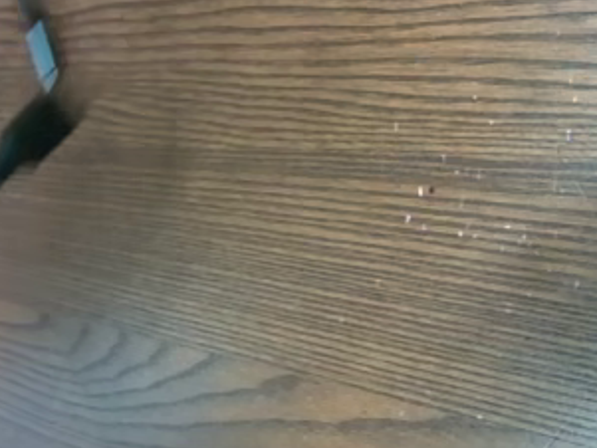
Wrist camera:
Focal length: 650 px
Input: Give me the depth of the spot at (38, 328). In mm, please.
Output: Around 393 mm
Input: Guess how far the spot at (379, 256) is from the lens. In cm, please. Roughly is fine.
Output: Around 23 cm
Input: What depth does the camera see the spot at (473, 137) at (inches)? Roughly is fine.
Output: Around 8 in
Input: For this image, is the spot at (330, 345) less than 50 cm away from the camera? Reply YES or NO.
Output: YES
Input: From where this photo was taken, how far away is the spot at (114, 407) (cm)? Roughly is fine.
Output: Around 36 cm
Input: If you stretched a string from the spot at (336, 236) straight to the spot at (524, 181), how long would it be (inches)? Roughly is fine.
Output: Around 3 in
